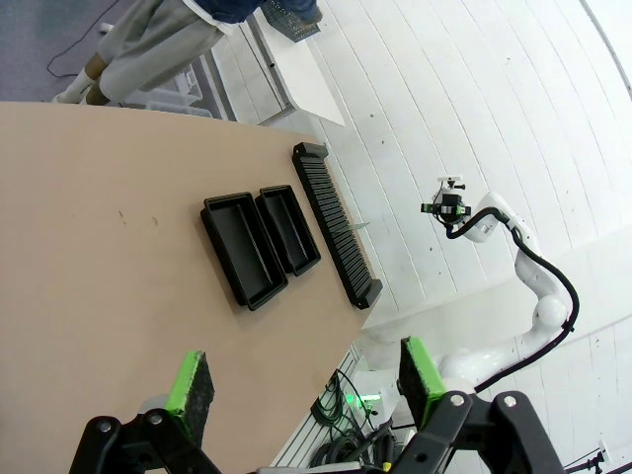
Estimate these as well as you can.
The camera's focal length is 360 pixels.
### I'm trying to figure out if pixel (375, 56) or pixel (126, 35) is closer to the camera. Which?
Pixel (126, 35), by the look of it.

### I'm trying to figure out if pixel (372, 232) or pixel (321, 280) is closer to the camera. Which?
Pixel (321, 280), by the look of it.

### I'm trying to figure out if pixel (390, 294) or pixel (496, 162) is closer to the camera. Which?
Pixel (496, 162), by the look of it.

### Tell me how far into the scene pixel (236, 338) sits, measured from the camera. Report lengths in m.
Estimated at 0.53 meters.

